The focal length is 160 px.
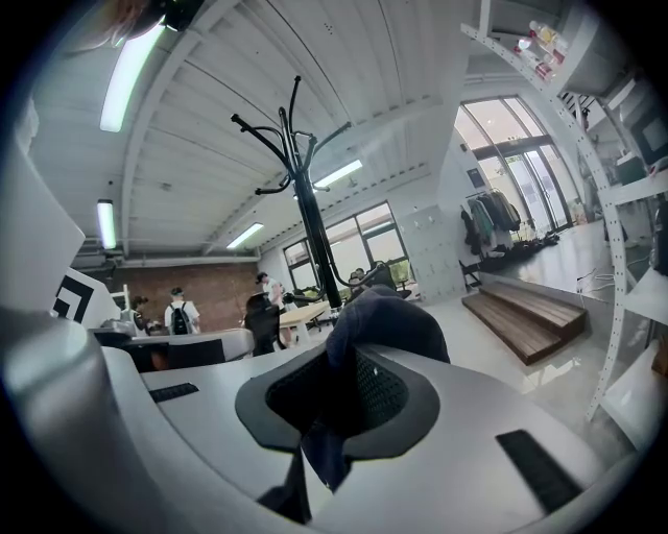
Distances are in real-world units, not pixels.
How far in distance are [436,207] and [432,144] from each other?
1216mm

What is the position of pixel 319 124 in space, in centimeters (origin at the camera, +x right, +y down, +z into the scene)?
(-25.7, -175.9, 152.5)

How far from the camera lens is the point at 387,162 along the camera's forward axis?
8.592 feet

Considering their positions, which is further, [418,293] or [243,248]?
[243,248]

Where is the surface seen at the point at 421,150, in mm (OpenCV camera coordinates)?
(1536, -2243, 2401)

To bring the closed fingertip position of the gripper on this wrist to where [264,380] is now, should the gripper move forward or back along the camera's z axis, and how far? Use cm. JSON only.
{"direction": "back", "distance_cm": 5.0}

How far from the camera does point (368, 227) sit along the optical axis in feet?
12.552

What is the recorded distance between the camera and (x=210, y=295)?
10.739 feet

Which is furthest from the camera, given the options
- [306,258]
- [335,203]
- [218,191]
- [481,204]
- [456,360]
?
[306,258]

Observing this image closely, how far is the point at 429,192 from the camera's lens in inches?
115.30

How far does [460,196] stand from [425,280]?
1.928m

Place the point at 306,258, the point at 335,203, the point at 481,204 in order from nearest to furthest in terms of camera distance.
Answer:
the point at 481,204
the point at 335,203
the point at 306,258

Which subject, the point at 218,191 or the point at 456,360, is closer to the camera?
the point at 456,360

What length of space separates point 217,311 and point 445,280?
5.211 m

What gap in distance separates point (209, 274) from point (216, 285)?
33.4cm

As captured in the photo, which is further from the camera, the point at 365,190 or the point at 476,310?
the point at 365,190

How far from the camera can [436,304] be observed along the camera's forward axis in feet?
8.863

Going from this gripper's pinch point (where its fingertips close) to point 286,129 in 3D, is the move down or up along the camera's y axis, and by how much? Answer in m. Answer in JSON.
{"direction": "up", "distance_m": 0.511}

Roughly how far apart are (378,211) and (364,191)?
0.585 meters

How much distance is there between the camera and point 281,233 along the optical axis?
4531mm

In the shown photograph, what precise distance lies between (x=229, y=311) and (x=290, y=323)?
294.4 cm

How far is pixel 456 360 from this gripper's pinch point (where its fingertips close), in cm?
173.8

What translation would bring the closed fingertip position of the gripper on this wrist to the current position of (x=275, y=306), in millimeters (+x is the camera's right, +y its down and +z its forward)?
(-665, 340, 1405)

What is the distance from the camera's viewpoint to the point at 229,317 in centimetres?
349.3

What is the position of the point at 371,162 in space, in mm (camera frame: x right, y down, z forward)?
(552, -1933, 2532)

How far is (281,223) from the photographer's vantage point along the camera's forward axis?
3952 millimetres

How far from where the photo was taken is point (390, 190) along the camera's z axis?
3292mm
